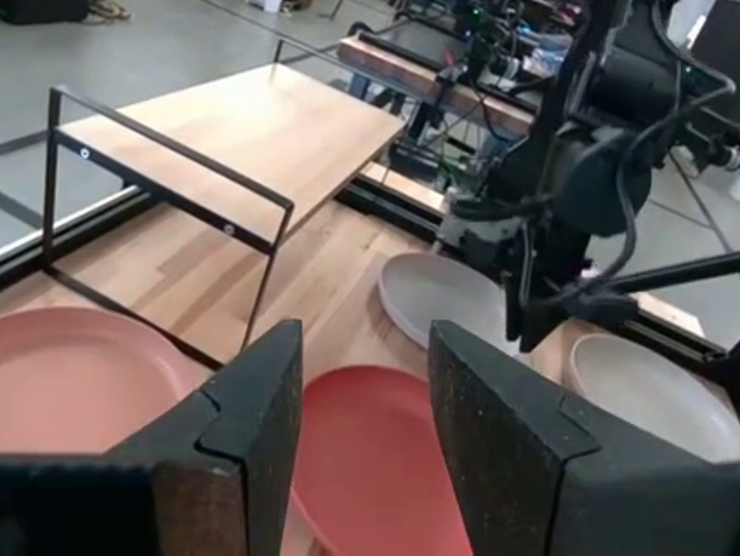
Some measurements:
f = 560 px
How far do the fingertips need to slide left or right to match up with the tan plate at (52,379)?
Answer:
left 8.4 in
Depth to the pink plate at (374,497), please.
Answer:
16.3 in
Is the tool tip left of the pink plate at (374,497)?
Answer:
yes
How far ahead, along the approach direction, is the tan plate at (52,379) from the gripper fingers?
Answer:
10.4 in
